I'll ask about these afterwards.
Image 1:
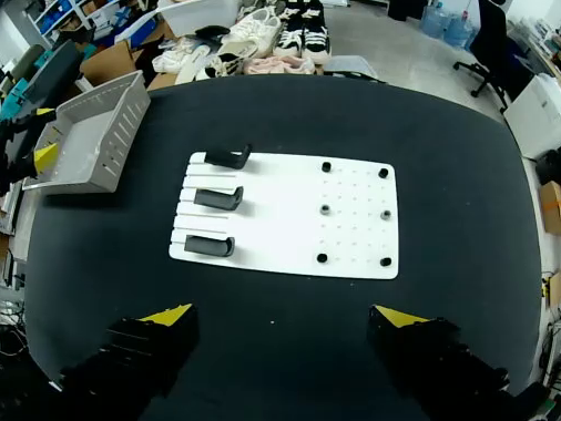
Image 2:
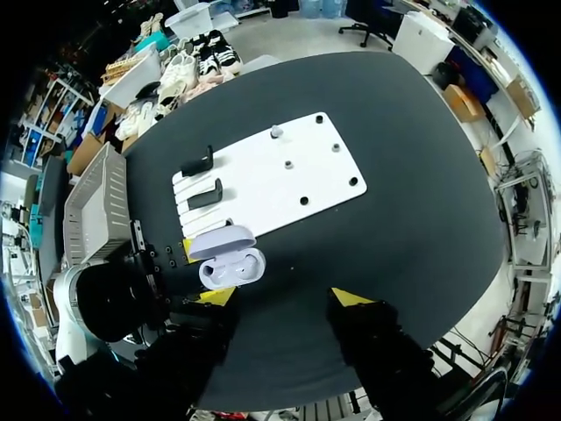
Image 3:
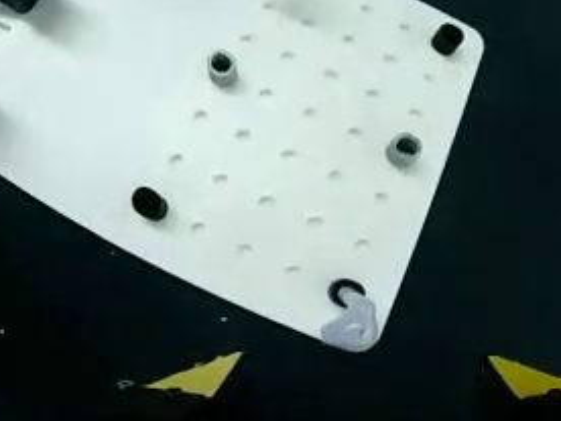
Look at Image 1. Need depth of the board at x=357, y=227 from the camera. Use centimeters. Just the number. 28.0
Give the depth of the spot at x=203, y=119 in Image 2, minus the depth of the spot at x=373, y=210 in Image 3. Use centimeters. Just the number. 14.5
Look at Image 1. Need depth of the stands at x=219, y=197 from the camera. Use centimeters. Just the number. 27.8
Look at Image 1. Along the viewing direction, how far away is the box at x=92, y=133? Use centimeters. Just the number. 40.2
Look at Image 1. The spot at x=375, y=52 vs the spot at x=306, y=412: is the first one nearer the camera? No
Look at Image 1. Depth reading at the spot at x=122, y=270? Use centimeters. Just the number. 29.3
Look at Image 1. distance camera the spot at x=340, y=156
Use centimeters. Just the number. 32.3
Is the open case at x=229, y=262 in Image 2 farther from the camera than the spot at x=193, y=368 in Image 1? No
